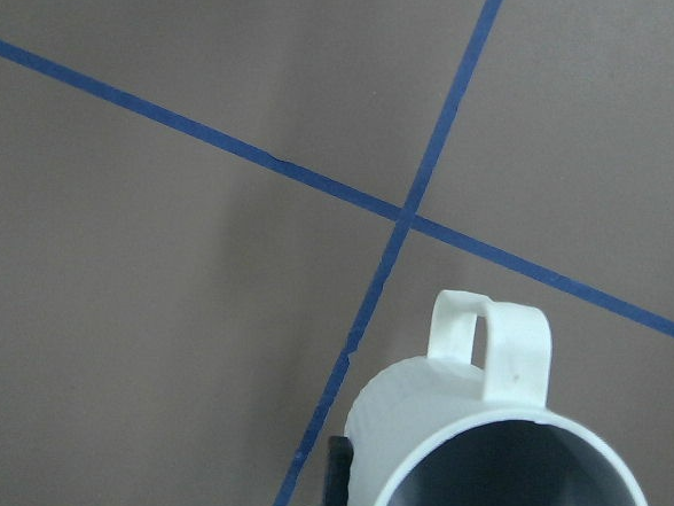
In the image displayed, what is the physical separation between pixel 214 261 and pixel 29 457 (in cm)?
19.7

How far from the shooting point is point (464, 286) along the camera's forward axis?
0.36 meters

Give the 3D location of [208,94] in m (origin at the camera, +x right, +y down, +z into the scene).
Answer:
(-0.085, -0.105, 0.353)

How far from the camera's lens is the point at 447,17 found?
1.130 ft

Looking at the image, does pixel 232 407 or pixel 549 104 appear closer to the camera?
pixel 549 104

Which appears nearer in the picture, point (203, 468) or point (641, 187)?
point (641, 187)

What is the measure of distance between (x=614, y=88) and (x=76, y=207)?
367 mm

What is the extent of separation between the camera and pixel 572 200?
355 millimetres

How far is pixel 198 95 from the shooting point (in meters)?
0.35

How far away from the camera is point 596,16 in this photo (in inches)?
13.49

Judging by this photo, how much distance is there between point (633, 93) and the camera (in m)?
0.35

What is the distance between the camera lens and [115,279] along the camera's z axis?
367 millimetres

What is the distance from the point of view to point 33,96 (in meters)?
0.35

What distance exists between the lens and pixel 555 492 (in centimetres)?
19.8

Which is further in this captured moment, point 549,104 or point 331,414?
point 331,414

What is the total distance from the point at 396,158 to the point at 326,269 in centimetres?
8.8

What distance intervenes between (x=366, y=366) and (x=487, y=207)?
0.449ft

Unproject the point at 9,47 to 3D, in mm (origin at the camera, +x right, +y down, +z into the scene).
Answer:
(-216, -136, 351)

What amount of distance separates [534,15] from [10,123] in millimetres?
353

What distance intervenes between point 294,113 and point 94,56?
136 millimetres

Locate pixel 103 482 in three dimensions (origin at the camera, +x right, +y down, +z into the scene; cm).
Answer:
(-16.7, 16.4, 38.3)
